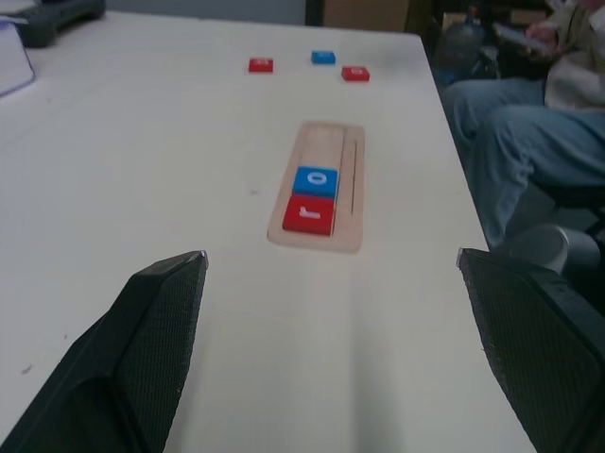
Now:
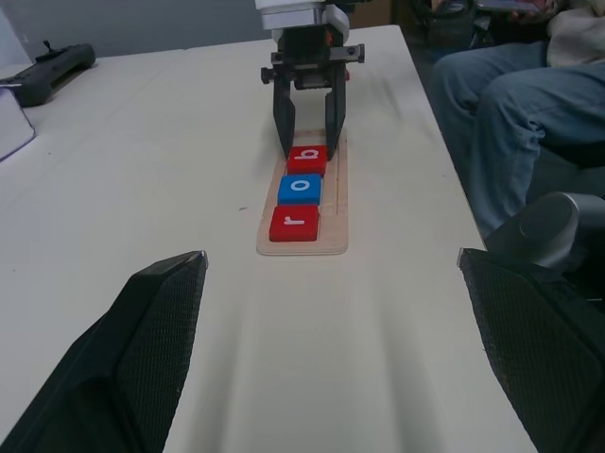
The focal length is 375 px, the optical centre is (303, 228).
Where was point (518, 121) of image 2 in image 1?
[511, 152]
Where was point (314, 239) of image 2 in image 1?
[328, 234]
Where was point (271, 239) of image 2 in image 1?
[285, 228]
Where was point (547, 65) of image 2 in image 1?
[545, 105]
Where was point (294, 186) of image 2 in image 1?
[311, 178]
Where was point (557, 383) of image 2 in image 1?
on the gripper
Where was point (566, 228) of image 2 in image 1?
[555, 263]
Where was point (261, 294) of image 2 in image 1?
[271, 282]
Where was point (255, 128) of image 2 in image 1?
[272, 113]
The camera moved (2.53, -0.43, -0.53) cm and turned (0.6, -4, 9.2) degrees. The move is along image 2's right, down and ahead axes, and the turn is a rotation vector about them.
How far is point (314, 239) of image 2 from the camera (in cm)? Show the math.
In image 1: (328, 234)
Lens distortion: small
Corrected for the turn = (328, 234) rotated by (-0.6, 4, -9.2) degrees = (355, 232)
Shift in x = 355 − 314 = 41 px
Pixels from centre = 355 − 303 = 52 px
Depth = (focal length × move right − pixels from centre × move ahead) ÷ shift = (375 × 2.53 − 52 × (-0.53)) ÷ 41 = (948.75 − (-27.56)) ÷ 41 = 976.31 ÷ 41 = 23.8 cm
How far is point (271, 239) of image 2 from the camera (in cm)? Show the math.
In image 1: (285, 228)
Lens distortion: small
Corrected for the turn = (285, 228) rotated by (-0.6, 4, -9.2) degrees = (312, 233)
Shift in x = 312 − 271 = 41 px
Pixels from centre = 312 − 303 = 9 px
Depth = (focal length × move right − pixels from centre × move ahead) ÷ shift = (375 × 2.53 − 9 × (-0.53)) ÷ 41 = (948.75 − (-4.77)) ÷ 41 = 953.52 ÷ 41 = 23.3 cm
